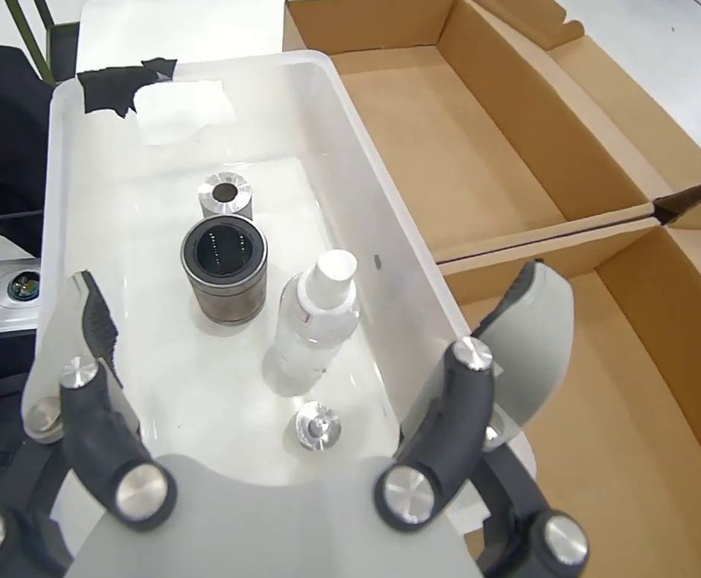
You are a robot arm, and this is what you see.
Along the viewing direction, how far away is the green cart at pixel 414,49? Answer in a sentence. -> I can't answer that: there isn't a green cart in the photo.
Pick the farther one: pixel 382,47 or pixel 228,71. Answer in a sentence. -> Given pixel 382,47 and pixel 228,71, the farther one from the lens is pixel 382,47.
Point to the white plastic spray bottle, then give the depth in millimetres. -> 319,316, 155 millimeters
From where this photo was taken, how far away is the silver steel bushing at pixel 227,195? Answer in a sentence. -> Looking through the camera, the silver steel bushing at pixel 227,195 is about 241 millimeters away.
